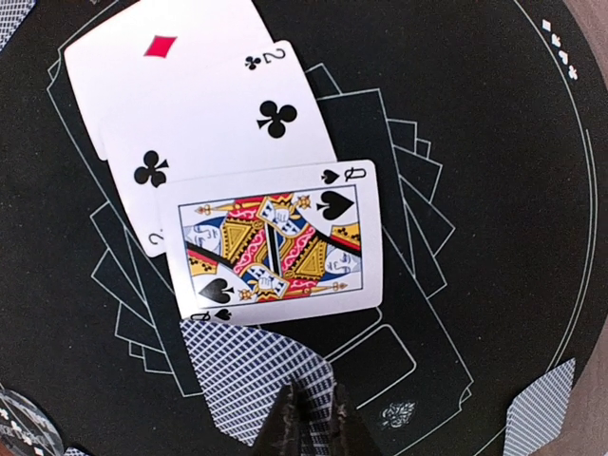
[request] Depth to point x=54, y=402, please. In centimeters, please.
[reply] That's 12.1 cm.
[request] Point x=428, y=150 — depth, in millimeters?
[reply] Maybe 129 mm.
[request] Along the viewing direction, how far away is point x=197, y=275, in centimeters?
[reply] About 12.1 cm.
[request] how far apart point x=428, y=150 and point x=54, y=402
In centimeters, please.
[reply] Roughly 23.2 cm.
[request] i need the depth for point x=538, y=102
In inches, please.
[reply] The depth is 5.3 in.
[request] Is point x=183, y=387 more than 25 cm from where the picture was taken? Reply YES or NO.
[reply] NO
